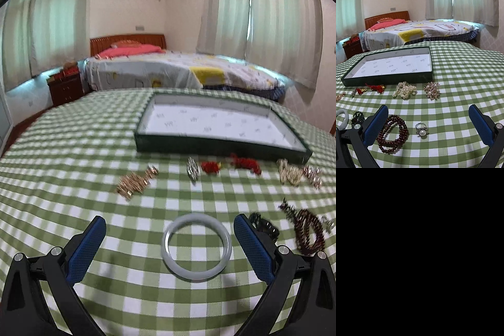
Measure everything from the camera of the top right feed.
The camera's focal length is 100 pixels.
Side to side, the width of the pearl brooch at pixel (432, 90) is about 1.4 inches.
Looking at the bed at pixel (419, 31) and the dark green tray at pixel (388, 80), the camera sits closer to the dark green tray.
